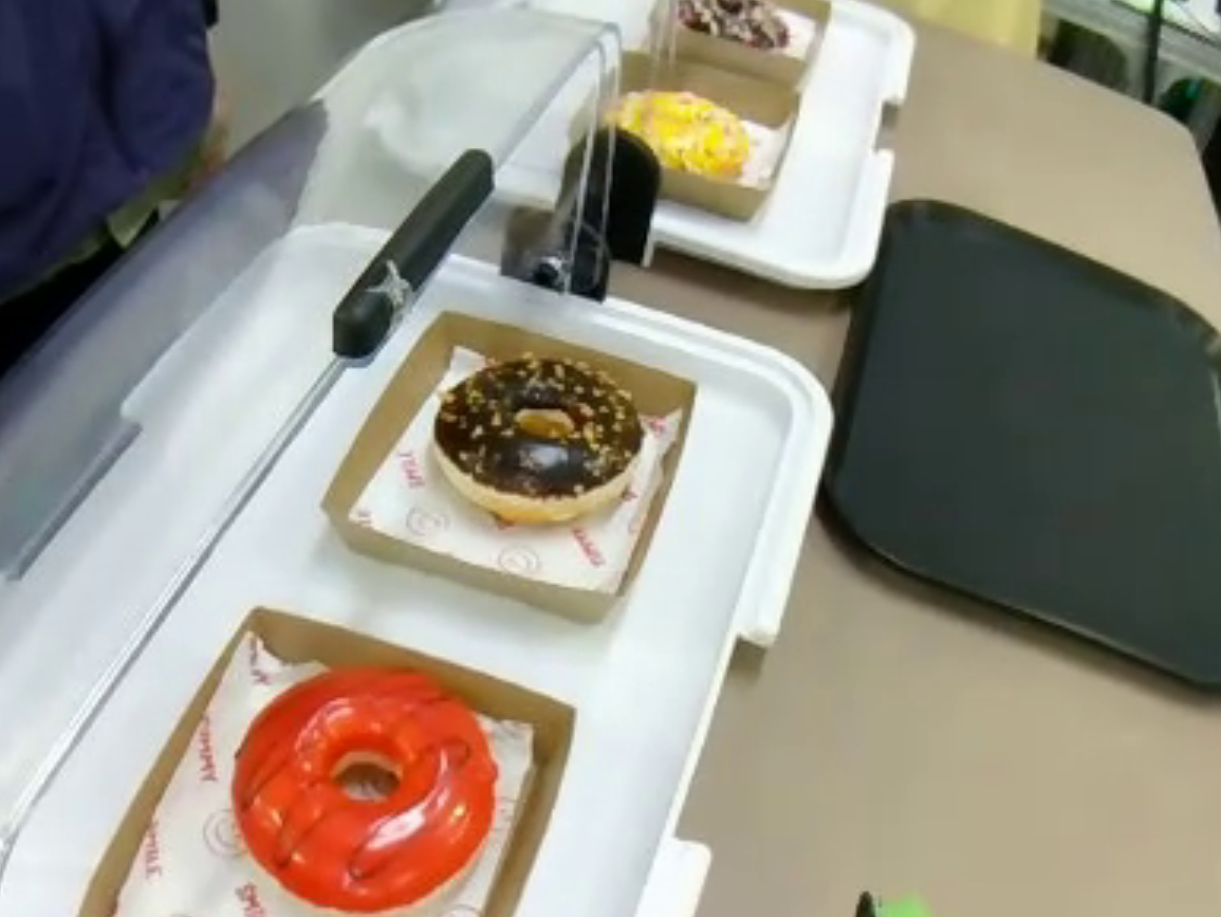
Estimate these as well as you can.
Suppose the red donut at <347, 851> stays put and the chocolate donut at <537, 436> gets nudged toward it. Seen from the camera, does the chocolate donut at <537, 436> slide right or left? left
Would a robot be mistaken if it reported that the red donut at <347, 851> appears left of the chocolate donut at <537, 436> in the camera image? no
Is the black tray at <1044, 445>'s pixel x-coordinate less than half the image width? no
